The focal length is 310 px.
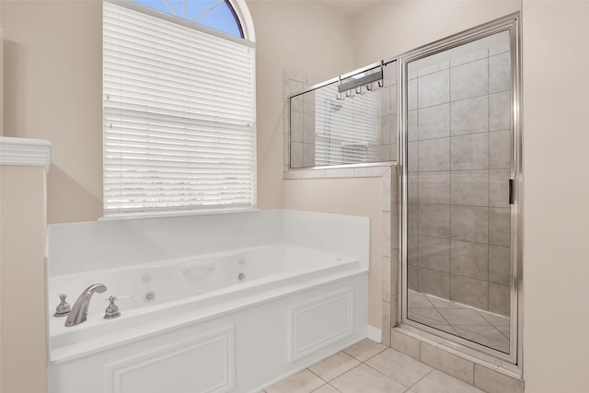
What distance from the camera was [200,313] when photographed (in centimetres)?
158

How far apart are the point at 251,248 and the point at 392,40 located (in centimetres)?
262

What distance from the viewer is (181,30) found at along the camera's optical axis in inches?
98.7

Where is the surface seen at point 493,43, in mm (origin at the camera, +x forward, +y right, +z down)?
(1837, 1173, -900)

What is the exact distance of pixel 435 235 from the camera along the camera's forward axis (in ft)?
7.38

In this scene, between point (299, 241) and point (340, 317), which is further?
point (299, 241)

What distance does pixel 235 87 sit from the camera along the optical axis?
9.29 ft

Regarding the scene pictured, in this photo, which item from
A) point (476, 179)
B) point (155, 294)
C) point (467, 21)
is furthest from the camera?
point (467, 21)

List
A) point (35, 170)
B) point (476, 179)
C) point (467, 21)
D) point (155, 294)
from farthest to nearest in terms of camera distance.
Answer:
point (467, 21) > point (155, 294) > point (476, 179) > point (35, 170)

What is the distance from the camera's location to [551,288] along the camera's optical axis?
1278mm

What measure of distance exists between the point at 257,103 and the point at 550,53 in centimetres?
222

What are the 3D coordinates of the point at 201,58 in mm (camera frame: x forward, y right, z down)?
(2617, -784, -1158)

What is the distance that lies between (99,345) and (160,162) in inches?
57.8

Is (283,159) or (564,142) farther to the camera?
(283,159)

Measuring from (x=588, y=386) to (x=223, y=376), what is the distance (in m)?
1.57

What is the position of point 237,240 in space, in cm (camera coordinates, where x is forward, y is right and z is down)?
(290, -53, 41)

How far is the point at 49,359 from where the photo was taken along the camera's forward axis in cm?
116

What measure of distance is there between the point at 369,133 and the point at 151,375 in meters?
2.14

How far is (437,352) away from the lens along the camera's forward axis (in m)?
1.97

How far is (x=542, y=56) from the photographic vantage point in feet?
4.22

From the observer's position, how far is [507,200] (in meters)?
1.79

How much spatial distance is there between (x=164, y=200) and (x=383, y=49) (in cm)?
276
